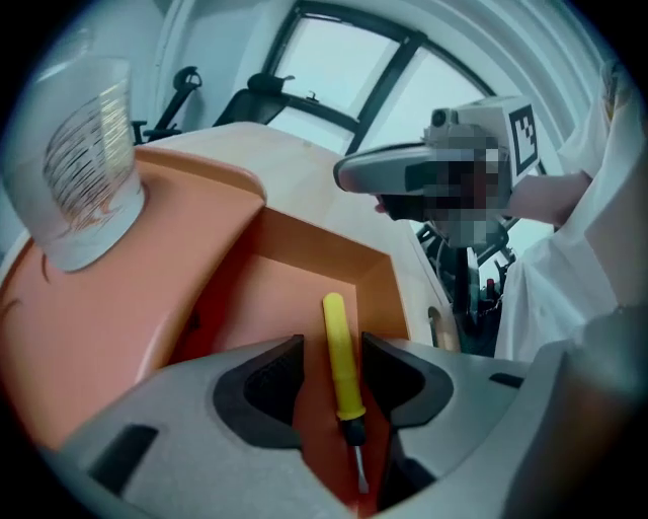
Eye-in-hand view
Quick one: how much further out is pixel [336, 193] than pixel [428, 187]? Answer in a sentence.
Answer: Pixel [336, 193] is farther from the camera than pixel [428, 187] by 0.219 m.
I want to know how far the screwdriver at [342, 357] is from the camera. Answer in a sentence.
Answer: The distance between the camera and the screwdriver at [342, 357] comes out to 0.104 m.
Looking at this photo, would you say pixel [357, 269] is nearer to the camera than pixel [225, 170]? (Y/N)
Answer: N.
